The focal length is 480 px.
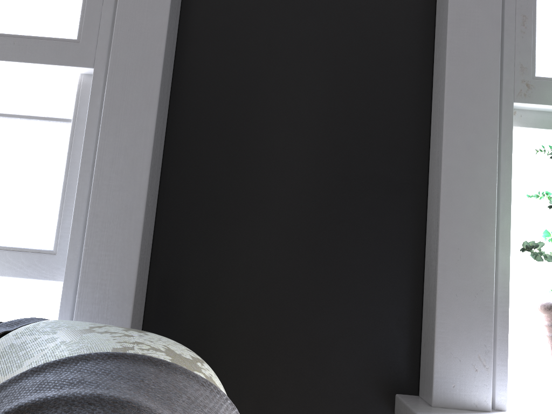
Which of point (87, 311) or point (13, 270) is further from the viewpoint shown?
point (13, 270)

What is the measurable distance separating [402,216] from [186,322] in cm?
82

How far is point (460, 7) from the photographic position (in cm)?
160

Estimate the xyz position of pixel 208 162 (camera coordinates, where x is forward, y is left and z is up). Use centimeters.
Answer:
(168, 24, 19)

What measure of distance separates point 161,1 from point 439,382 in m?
1.52

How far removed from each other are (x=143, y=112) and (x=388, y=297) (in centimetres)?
102

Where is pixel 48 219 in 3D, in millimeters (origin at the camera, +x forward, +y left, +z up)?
(1623, 773, -11)

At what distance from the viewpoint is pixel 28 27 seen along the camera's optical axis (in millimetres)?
1658

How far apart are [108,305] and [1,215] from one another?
521 millimetres

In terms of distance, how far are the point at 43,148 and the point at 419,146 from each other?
51.7 inches

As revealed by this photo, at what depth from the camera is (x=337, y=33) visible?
1.74 metres

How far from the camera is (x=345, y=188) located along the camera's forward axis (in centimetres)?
167

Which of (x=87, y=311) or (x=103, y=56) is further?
(x=103, y=56)

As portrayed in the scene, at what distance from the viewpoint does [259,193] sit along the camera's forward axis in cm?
166

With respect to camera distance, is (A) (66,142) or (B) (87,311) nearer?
(B) (87,311)

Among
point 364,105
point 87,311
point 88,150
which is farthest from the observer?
point 364,105

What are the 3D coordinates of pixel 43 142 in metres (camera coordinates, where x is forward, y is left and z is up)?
(1.66, 0.81, 0.26)

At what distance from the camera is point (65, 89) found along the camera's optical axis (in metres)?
1.68

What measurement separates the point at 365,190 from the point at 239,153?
18.1 inches

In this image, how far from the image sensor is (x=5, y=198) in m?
1.63

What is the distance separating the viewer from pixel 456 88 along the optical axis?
157 cm

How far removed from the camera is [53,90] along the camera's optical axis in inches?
66.3

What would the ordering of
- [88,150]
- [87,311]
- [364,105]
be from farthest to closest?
[364,105], [88,150], [87,311]
